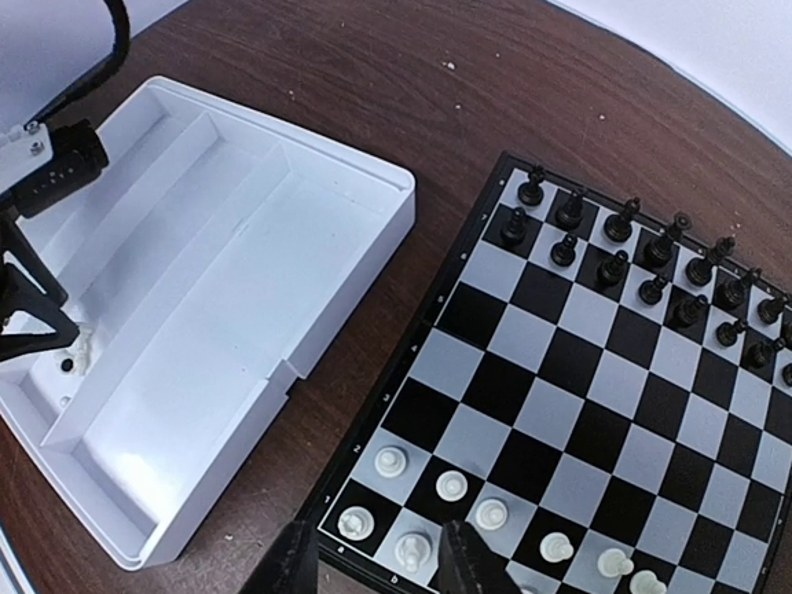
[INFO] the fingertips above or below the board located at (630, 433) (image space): Below
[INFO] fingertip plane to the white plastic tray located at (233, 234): 240 millimeters
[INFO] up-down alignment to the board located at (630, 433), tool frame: Down 72 millimeters
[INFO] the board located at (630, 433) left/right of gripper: Right
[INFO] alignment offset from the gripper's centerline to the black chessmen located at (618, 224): Right 155 millimeters / up 22 millimeters
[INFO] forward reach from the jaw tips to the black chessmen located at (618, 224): 199 millimeters
